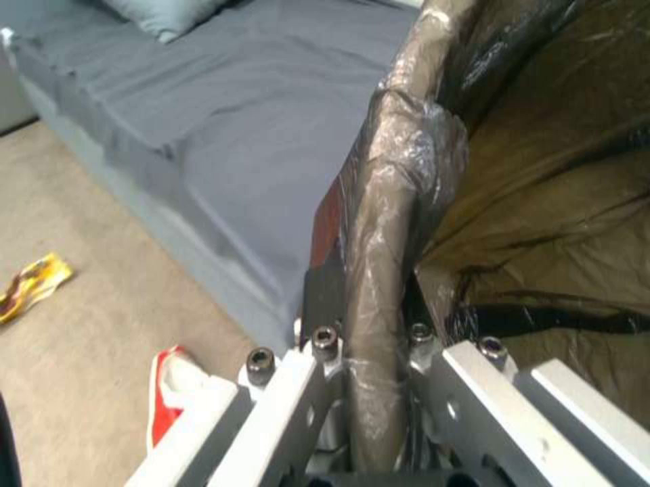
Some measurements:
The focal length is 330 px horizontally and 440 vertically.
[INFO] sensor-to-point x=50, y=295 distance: 74.3 cm
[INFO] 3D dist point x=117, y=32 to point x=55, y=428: 69.9 cm
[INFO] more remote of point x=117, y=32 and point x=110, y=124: Point x=117, y=32
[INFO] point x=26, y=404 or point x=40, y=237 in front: Point x=26, y=404
